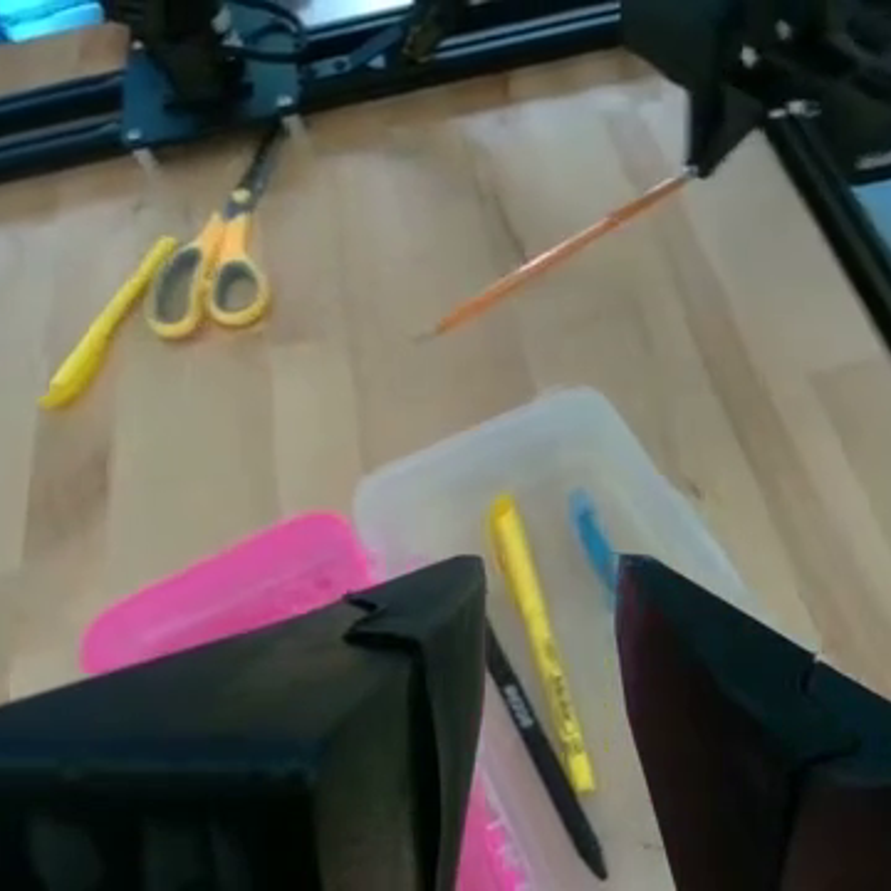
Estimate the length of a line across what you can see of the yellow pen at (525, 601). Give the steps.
Real size ≈ 13.7 cm
Opposite edges: (495, 496), (582, 792)
Size in pixels = sqrt((582 - 495)^2 + (792 - 496)^2) = 309 px
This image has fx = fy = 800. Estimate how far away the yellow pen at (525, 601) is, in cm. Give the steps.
Distance = focal length * real size / size in pixels = 800 * 13.7 / 309 = 35.5 cm
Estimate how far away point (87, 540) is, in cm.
42.0
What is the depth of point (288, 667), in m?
0.063
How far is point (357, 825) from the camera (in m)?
0.048
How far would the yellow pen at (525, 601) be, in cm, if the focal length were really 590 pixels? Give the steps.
Distance = focal length * real size / size in pixels = 590 * 13.7 / 309 = 26.2 cm
